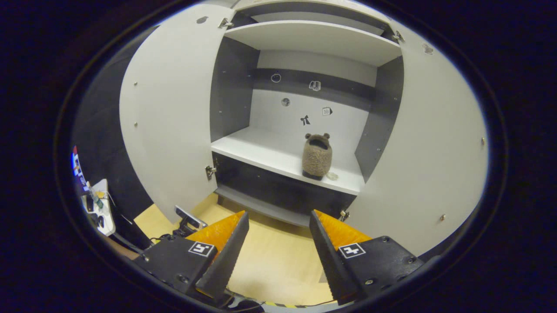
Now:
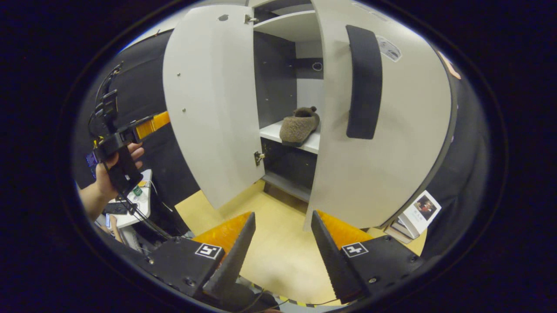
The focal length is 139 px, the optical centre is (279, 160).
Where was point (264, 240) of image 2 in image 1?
hidden
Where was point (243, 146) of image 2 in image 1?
[195, 161]
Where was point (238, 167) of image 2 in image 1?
[191, 182]
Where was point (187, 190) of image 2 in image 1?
[142, 203]
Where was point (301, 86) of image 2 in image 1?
[256, 98]
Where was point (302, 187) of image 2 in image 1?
[255, 199]
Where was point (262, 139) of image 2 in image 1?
[213, 153]
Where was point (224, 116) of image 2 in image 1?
[177, 131]
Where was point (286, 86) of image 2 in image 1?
[240, 97]
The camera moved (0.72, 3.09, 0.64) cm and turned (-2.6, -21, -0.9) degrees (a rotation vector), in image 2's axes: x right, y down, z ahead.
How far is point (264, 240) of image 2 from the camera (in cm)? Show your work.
Match in image 1: hidden, so can't triangulate
Depth ≈ 40.1 cm
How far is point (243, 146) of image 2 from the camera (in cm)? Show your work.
Match in image 1: (195, 161)
Lens distortion: too large to triangulate
Depth ≈ 40.3 cm
